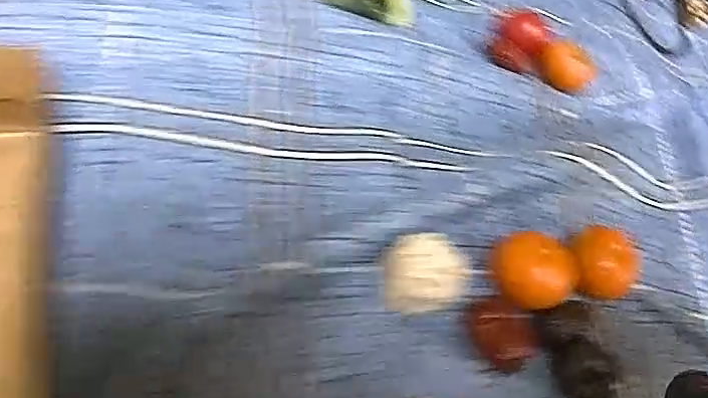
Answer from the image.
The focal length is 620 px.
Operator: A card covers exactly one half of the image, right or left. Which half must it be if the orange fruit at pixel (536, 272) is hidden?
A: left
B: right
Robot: B
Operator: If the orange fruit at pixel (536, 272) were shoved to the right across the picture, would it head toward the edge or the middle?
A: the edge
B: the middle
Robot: A
